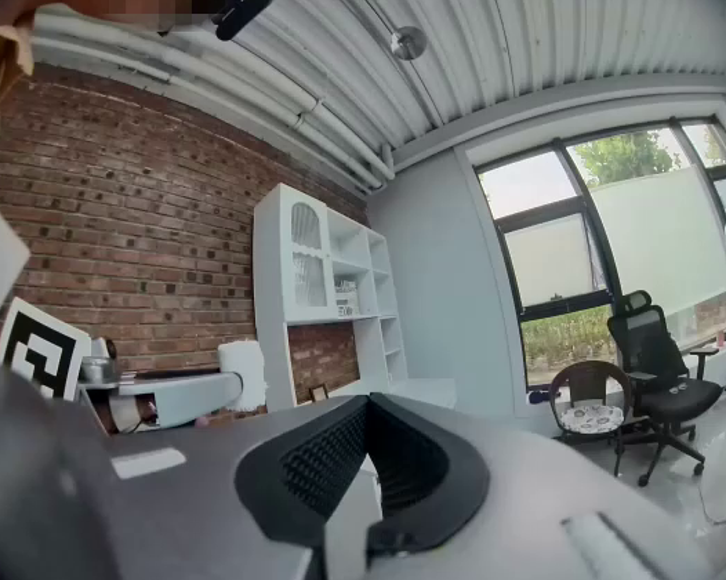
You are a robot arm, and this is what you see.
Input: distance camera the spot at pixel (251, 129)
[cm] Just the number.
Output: 112.5
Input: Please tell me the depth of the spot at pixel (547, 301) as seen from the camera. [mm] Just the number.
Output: 1385
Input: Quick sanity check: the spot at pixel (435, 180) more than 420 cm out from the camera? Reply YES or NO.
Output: NO.
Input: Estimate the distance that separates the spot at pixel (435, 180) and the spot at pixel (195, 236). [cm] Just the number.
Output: 190.4
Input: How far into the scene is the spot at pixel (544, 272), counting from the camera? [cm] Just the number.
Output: 146.1
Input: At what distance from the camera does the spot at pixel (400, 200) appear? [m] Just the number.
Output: 1.958
